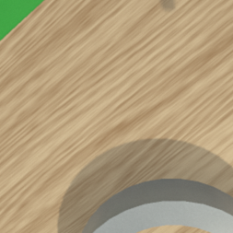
Tell me if the spot at pixel <67, 97> is nearer to the camera than 530 millimeters. Return a boolean.
True
Along the viewing direction, how far away is the spot at pixel <32, 106>? (Unit: mm)
218
Estimate how far the spot at pixel <16, 64> lies from the spot at pixel <130, 178> in the physical scene. (Unit: mm)
78
Estimate the camera's range to the spot at pixel <16, 64>. (Unit: mm)
213
Tell me the distance between the spot at pixel <194, 148> and the spot at pixel <67, 97>. (Unit: mm)
65
What depth does the camera see the spot at pixel <194, 148> at? (Unit: mm)
218
What's the distance from my viewpoint to the spot at pixel <98, 188>? (Unit: mm)
227
